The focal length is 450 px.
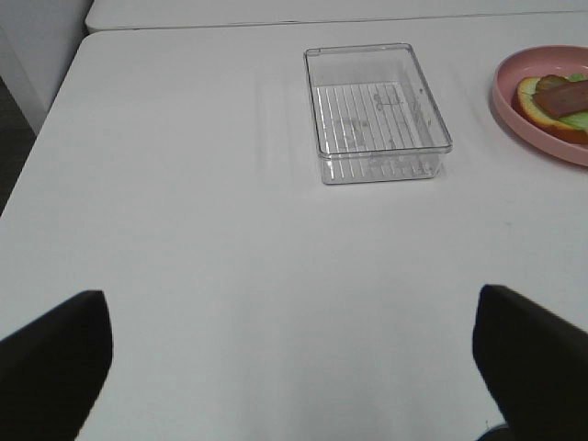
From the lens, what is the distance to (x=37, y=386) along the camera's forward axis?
88mm

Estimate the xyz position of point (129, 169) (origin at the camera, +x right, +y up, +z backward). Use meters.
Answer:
(-0.178, 0.034, -0.497)

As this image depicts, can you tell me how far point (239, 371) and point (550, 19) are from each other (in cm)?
67.8

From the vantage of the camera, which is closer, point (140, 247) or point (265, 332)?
point (265, 332)

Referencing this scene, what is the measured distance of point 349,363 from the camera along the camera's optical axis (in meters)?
0.356

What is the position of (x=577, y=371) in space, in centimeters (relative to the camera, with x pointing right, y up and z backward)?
(5.2, -3.1, -8.3)

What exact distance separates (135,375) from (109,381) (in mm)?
19

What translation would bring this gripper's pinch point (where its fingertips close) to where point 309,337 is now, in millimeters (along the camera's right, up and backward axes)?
(14, -80, -249)

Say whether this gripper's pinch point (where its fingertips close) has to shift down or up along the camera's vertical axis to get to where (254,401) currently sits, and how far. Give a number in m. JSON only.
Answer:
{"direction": "down", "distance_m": 0.118}

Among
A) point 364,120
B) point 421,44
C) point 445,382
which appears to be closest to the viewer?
point 445,382

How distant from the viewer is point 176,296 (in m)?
0.396

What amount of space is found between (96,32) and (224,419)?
596mm

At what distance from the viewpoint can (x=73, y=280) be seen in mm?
407

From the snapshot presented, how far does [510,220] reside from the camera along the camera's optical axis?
0.446 metres

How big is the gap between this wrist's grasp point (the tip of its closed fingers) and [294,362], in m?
0.255

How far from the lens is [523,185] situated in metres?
0.475

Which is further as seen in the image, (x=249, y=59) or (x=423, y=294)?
(x=249, y=59)

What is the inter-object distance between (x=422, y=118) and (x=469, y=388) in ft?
0.953

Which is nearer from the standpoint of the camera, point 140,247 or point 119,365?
point 119,365

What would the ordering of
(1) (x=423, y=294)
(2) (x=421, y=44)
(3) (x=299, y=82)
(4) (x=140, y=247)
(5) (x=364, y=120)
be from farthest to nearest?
(2) (x=421, y=44) → (3) (x=299, y=82) → (5) (x=364, y=120) → (4) (x=140, y=247) → (1) (x=423, y=294)

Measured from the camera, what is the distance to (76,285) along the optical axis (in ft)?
1.328

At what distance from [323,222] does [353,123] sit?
155 millimetres

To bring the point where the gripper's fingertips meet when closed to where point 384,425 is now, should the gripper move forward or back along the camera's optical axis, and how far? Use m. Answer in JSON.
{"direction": "forward", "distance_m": 0.206}

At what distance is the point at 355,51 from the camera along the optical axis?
0.563m

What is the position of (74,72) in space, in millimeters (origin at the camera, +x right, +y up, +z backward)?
(-292, 173, -615)

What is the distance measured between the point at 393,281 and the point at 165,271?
0.673ft

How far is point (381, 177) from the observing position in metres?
0.479
